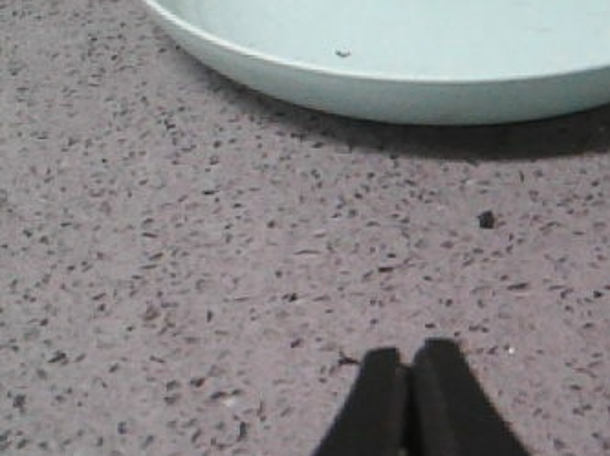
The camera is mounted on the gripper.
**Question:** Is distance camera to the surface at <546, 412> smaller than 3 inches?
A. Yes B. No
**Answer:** B.

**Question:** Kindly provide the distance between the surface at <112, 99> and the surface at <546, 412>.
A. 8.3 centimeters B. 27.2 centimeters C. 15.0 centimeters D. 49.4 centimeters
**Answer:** C.

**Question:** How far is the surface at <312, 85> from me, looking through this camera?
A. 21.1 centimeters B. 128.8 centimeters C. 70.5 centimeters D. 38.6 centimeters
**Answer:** A.

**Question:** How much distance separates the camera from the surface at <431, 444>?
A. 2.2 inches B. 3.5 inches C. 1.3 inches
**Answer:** B.

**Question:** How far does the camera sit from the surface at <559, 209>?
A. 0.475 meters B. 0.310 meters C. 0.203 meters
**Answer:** C.

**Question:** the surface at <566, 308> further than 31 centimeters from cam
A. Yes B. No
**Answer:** B.

